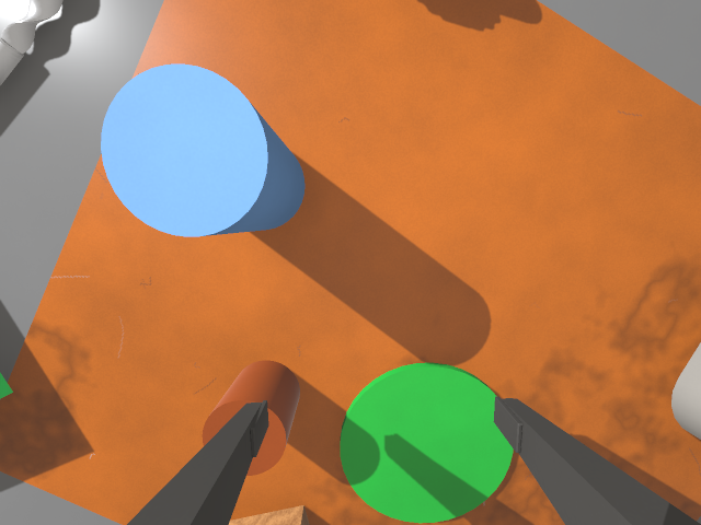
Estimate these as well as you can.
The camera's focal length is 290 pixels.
### What's the depth of the coaster at pixel column 424, row 443 in this frame?
The camera is 14.3 centimeters from the coaster at pixel column 424, row 443.

### Is the cylinder at pixel column 259, row 388 more distant from the camera than 20 centimeters? Answer yes or no.
no

### Give me the range from the camera to the spot at column 371, row 337.
I'd say 13.9 centimeters.

### Which is the far one, the spot at column 287, row 421 or the spot at column 336, row 475?
The spot at column 336, row 475 lies farther out.

### Along the viewing direction, how far away is the spot at column 516, row 138?
Close to 12.7 centimeters.

### What depth would a depth sensor at the camera report for the spot at column 181, row 371?
The spot at column 181, row 371 sits about 14.1 centimeters away.

